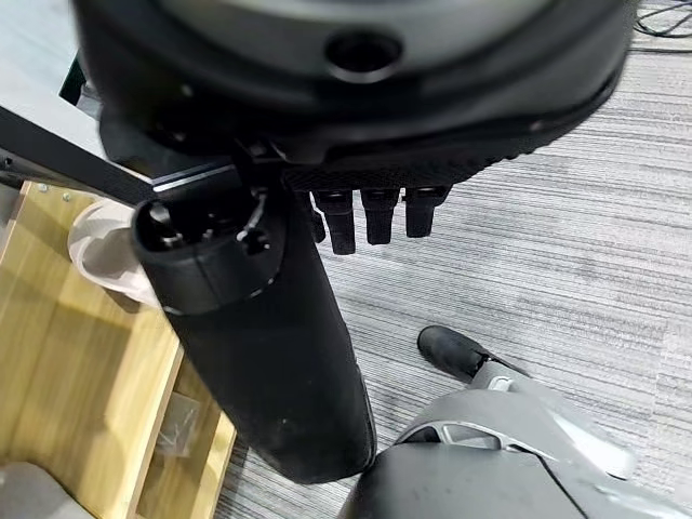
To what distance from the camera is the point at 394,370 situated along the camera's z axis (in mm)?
591

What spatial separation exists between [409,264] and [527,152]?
0.564m

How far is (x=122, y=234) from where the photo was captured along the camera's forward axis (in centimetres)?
36.0

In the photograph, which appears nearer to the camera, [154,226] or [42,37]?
[154,226]

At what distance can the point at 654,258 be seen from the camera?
1.695 ft

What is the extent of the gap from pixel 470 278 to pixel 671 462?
38.2 cm

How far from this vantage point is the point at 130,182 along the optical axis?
29.6 centimetres

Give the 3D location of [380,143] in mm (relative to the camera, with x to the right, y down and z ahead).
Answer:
(6, -20, 53)

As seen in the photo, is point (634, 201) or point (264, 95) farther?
point (634, 201)

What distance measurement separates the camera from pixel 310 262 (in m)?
0.075

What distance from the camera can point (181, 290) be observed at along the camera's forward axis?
0.063m

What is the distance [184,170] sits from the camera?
0.199ft

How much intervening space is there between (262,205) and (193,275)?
0.018 m

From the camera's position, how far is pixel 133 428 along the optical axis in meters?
0.371

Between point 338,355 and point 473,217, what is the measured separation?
1.901 ft

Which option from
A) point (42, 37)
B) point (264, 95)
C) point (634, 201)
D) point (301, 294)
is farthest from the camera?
point (42, 37)

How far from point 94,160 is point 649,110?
798 mm

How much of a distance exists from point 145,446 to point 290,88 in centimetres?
45.1

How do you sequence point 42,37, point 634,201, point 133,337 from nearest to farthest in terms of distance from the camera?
point 133,337 → point 634,201 → point 42,37

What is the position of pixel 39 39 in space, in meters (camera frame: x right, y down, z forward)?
(-0.784, -0.584, 0.828)

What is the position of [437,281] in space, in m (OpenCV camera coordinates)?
(0.170, 0.026, 0.599)

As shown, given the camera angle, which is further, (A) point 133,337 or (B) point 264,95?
(A) point 133,337

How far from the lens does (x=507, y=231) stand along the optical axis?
58.2 centimetres
